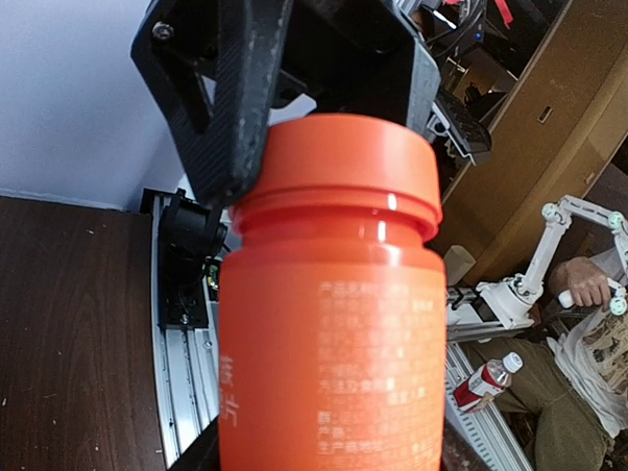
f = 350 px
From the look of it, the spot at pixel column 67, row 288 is 15.7 inches from the camera.
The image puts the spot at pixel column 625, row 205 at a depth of 104.6 inches.
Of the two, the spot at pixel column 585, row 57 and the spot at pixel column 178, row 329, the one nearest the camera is the spot at pixel column 178, row 329.
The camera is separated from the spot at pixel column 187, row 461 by 2.6 inches.
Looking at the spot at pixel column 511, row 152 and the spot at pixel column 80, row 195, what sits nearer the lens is the spot at pixel column 80, row 195.
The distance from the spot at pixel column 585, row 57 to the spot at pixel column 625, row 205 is 72.3 inches.
